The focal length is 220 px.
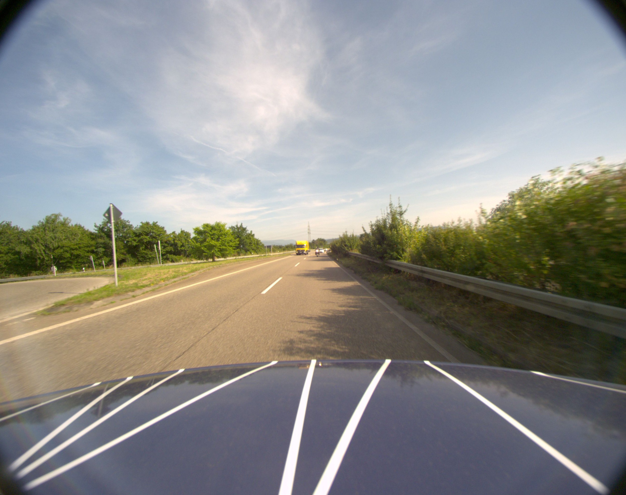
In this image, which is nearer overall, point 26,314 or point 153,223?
point 26,314

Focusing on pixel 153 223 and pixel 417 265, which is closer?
pixel 417 265

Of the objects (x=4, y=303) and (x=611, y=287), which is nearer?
(x=611, y=287)

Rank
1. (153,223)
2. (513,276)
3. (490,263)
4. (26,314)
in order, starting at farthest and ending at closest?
(153,223) → (26,314) → (490,263) → (513,276)

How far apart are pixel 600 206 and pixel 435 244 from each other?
3.66 meters

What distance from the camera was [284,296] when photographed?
775 centimetres

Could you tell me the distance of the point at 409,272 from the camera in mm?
7360

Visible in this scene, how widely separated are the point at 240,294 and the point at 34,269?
5798 centimetres

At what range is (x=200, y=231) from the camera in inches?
1162

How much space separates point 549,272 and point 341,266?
14871mm

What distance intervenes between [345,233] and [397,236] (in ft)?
54.2

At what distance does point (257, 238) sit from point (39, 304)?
53501 millimetres

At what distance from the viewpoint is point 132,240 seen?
119 ft

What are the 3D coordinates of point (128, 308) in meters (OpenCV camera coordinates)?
(-5.72, 1.79, 6.78)

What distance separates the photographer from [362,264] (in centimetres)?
1608

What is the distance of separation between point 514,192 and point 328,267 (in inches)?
769

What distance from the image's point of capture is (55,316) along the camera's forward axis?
5.83m

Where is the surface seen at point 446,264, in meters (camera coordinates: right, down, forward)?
(3.45, 0.38, 5.71)

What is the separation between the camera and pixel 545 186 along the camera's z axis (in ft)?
66.3

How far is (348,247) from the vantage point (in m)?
24.2

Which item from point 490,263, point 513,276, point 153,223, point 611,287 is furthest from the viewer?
point 153,223

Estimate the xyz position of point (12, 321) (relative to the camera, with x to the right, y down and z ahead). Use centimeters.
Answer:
(-835, 197, 608)

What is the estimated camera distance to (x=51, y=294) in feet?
37.8
